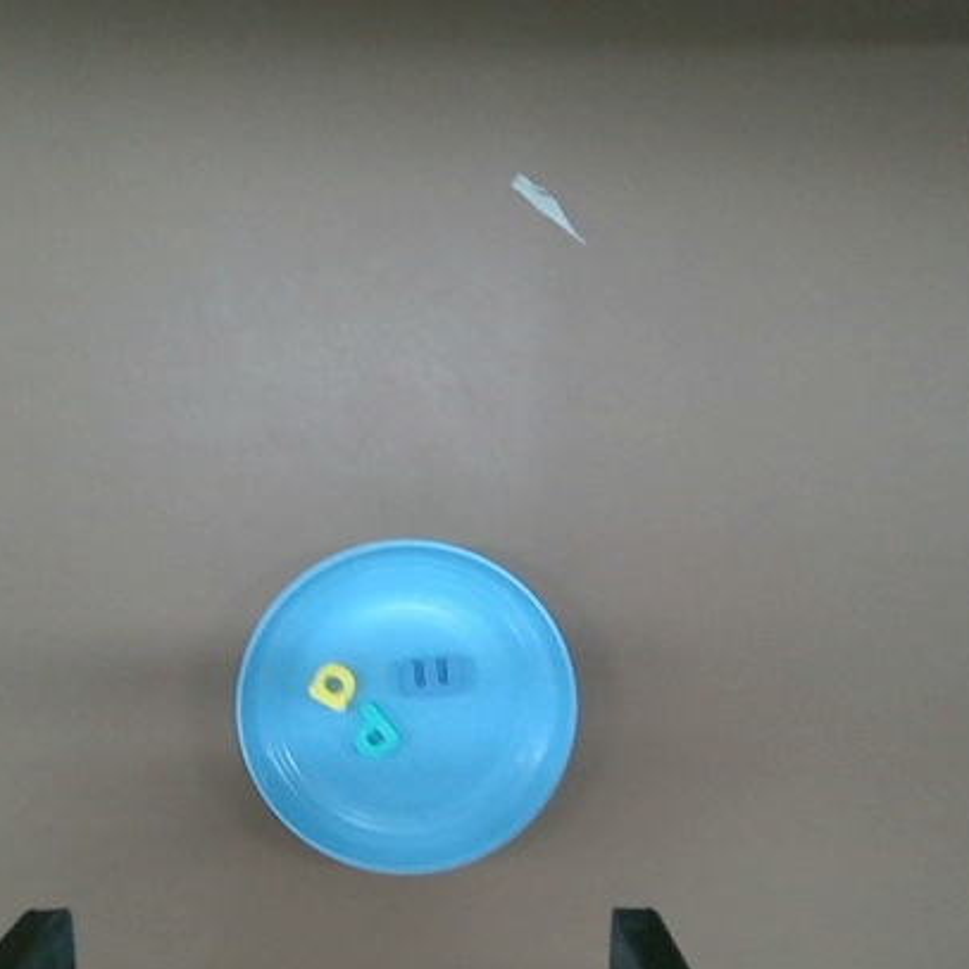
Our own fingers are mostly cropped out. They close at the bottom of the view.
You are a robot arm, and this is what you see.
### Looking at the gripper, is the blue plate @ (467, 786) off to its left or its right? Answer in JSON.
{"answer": "right"}

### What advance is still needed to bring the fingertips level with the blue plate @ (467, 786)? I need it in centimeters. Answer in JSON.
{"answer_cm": 38.7}

